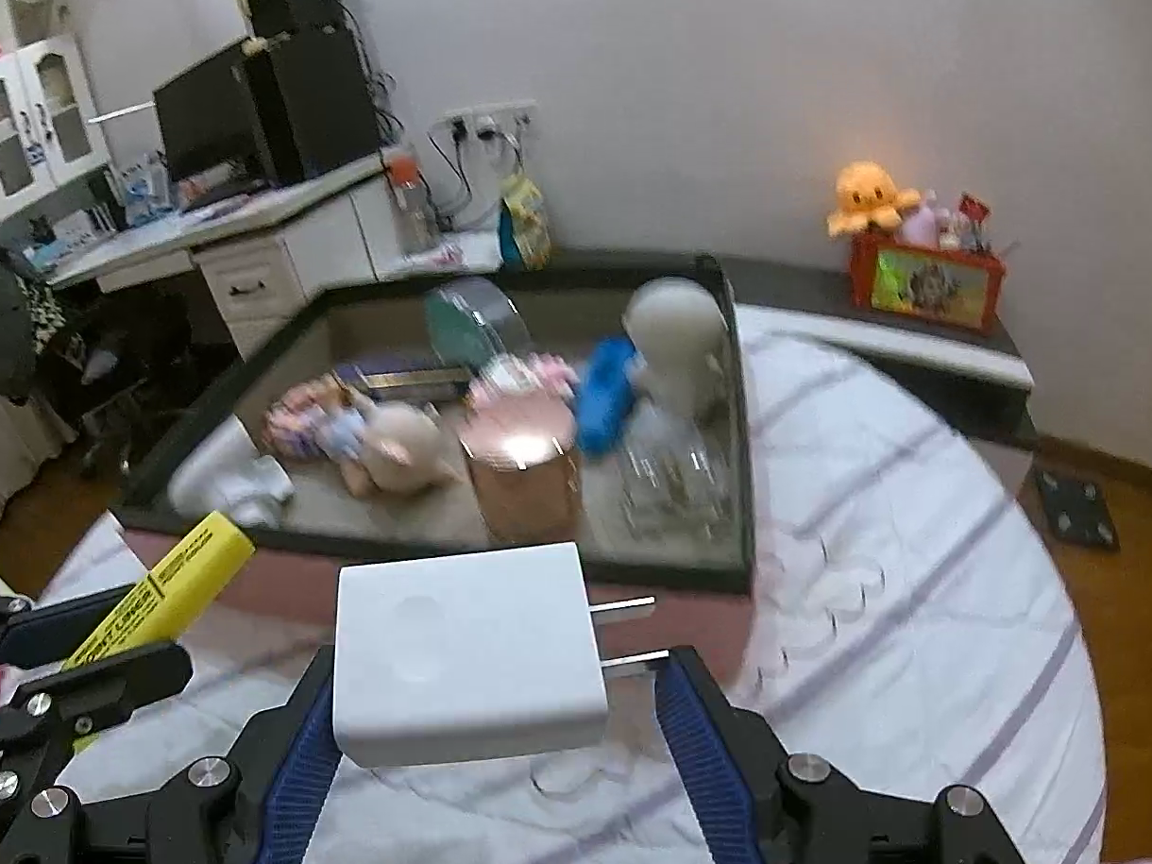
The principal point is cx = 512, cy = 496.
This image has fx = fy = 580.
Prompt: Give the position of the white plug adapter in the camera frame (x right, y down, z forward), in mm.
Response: (-6, 25, 101)

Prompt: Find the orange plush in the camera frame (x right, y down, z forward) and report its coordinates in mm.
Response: (693, -594, 826)

